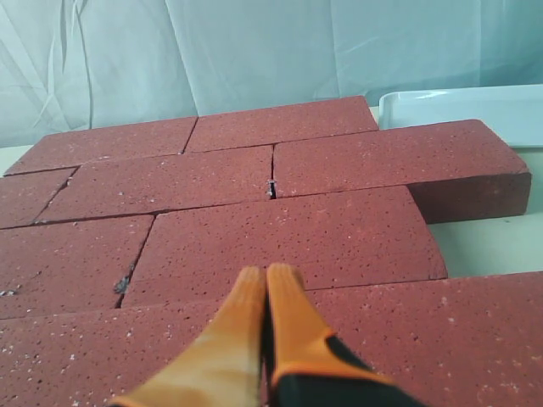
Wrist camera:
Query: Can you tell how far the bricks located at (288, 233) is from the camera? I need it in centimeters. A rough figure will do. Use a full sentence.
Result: From the lens, the bricks located at (288, 233) is about 35cm away.
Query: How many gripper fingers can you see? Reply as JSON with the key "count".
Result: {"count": 2}
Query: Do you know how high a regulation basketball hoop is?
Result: A regulation basketball hoop is about 3.05 metres (10 feet) above the floor.
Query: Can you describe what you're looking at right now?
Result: I see rows of reddish-brown bricks laid on a pale surface in front of my orange gripper fingers, with a white tray at the back right and a light sheet hanging behind.
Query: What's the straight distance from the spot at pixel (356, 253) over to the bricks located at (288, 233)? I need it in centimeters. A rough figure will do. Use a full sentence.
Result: In the real scene, the spot at pixel (356, 253) and the bricks located at (288, 233) are separated by 6cm, point to point.
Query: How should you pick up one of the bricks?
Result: Grip firmly across its narrow sides.
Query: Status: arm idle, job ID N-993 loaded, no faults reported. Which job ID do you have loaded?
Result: N-993
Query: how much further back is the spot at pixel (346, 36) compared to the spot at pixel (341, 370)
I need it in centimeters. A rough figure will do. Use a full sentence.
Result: Subtracting the depth of the spot at pixel (341, 370) from that of the spot at pixel (346, 36) gives 59cm.
